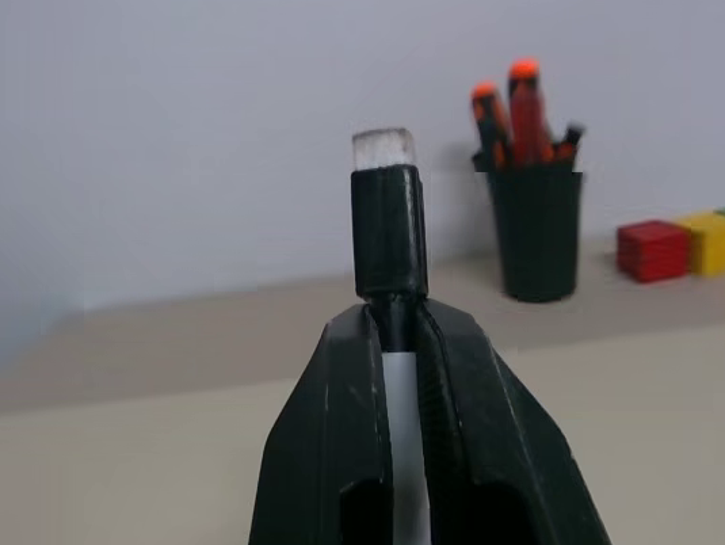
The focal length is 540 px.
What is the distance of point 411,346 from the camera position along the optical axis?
0.314 ft

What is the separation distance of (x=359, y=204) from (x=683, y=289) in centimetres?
41.7

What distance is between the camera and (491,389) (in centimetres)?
7.0

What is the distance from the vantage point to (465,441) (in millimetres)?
62

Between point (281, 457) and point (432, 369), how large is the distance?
0.080 feet

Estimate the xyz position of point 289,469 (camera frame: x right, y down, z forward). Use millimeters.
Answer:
(-9, 23, 62)

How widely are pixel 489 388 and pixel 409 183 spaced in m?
0.05

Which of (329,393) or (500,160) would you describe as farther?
(500,160)

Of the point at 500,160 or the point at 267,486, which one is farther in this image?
the point at 500,160

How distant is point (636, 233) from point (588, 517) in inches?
18.30

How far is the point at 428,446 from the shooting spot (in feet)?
0.24

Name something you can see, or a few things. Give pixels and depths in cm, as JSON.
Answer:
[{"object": "slim white-and-black marker", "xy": [388, 236], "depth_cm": 10.8}]

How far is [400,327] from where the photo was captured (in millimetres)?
97

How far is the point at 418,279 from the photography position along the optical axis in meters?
0.10

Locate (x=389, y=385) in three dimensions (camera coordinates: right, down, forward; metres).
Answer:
(0.005, 0.019, 0.092)

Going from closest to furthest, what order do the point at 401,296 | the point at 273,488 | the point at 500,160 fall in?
the point at 273,488, the point at 401,296, the point at 500,160

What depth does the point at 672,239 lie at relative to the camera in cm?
45.4

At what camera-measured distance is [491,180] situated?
439mm
